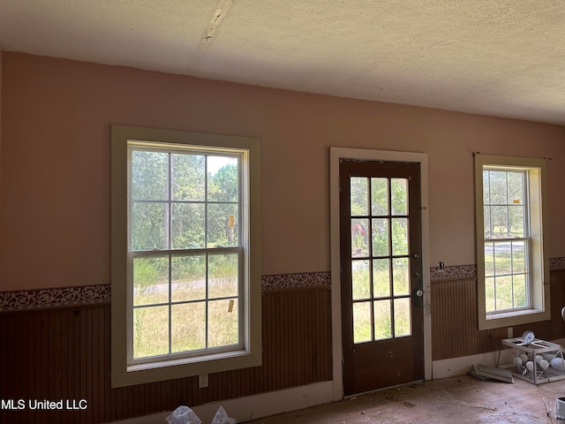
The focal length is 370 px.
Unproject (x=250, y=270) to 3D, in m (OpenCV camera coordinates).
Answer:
(-0.25, 0.46, 2.85)

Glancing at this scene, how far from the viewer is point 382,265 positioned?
339 centimetres

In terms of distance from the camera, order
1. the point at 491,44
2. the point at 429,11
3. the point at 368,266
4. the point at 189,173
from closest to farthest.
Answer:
the point at 429,11 → the point at 491,44 → the point at 189,173 → the point at 368,266

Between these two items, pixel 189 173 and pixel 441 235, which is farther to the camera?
pixel 441 235

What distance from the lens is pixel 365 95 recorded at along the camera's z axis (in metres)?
3.24

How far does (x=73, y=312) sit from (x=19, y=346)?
0.35 metres

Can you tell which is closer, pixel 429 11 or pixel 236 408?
pixel 429 11

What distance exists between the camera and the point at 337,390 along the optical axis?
3127 millimetres

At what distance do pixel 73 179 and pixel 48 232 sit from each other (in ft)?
1.23

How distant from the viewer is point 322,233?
10.3ft

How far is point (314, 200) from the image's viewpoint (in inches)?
123

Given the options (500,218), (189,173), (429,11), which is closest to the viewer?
(429,11)

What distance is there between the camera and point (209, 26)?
2010 millimetres

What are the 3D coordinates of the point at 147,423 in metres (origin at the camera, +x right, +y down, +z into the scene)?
(-0.94, 1.47, 2.54)

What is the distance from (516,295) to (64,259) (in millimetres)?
4464

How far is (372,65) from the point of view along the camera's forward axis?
258cm

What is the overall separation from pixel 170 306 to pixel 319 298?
1.21 meters

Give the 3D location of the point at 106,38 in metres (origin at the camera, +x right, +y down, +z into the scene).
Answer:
(-1.03, -1.01, 2.14)

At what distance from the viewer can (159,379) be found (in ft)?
8.38

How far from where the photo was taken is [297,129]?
3.09m

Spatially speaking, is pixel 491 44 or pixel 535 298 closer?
pixel 491 44

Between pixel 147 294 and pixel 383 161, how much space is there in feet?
7.56

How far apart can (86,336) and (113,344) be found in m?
0.18
